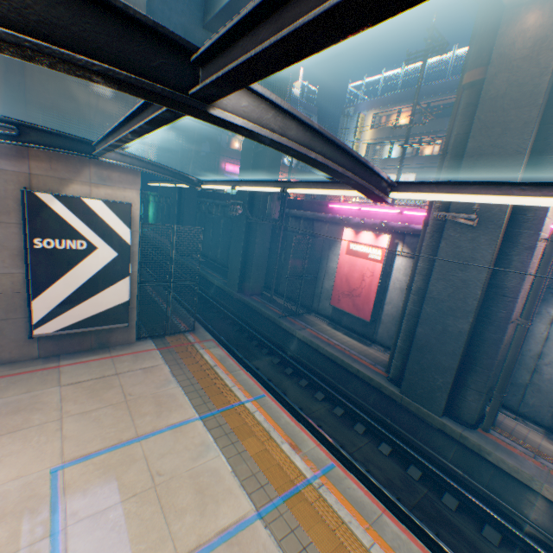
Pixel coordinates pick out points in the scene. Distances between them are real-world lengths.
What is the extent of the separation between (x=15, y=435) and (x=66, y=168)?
7.38 m

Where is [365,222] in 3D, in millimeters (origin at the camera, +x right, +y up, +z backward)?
(4639, 2802, -14344)

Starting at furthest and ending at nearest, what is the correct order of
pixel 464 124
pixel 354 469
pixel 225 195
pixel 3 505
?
1. pixel 225 195
2. pixel 464 124
3. pixel 354 469
4. pixel 3 505

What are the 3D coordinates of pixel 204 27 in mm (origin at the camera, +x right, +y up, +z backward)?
(-3392, 11720, -13000)

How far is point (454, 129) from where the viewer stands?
30.3 ft

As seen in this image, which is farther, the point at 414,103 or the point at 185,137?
the point at 185,137

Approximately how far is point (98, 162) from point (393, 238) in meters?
12.4

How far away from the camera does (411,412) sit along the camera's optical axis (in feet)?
33.4

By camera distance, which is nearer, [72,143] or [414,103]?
[72,143]

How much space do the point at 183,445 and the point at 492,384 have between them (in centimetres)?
996

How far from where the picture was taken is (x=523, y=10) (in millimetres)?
7508

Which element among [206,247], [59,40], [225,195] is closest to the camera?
[59,40]

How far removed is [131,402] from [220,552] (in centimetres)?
469

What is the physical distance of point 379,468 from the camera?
8562 mm

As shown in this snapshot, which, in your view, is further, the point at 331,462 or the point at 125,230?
the point at 125,230

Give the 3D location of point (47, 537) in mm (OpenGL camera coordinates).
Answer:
(-3925, -4472, -4730)

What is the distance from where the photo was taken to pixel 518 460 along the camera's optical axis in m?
8.05

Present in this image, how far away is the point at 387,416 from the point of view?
419 inches

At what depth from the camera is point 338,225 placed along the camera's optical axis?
1595 centimetres

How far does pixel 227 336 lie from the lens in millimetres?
15750

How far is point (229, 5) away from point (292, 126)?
12.9 meters

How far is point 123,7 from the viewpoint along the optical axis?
5.94 ft

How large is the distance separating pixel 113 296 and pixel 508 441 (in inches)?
543
